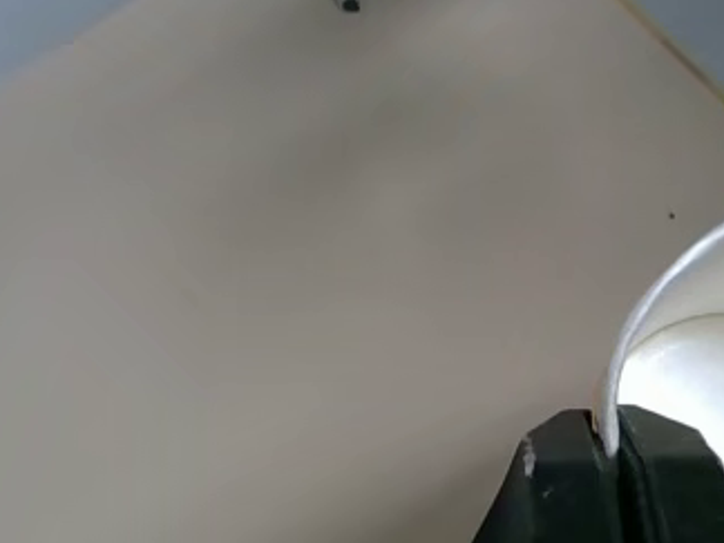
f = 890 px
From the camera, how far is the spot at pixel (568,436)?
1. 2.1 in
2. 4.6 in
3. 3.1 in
3. 3.1 in
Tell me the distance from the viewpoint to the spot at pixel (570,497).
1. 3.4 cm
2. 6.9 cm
2. 6.9 cm
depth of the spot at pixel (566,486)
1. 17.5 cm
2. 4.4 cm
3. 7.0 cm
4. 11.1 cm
3. 7.0 cm
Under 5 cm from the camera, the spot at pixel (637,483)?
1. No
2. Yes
1. No
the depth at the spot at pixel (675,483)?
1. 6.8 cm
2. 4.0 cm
1. 6.8 cm
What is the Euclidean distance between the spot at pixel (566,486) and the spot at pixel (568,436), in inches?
0.4 in
